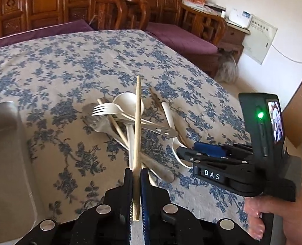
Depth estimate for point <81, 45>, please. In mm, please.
Around 520mm.
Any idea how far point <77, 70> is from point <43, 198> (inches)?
The distance is about 12.5in.
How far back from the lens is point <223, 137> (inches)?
Close to 13.7in.
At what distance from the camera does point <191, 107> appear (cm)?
Its depth is about 39.3cm.
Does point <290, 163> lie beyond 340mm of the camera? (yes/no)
no
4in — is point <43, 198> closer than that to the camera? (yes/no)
no
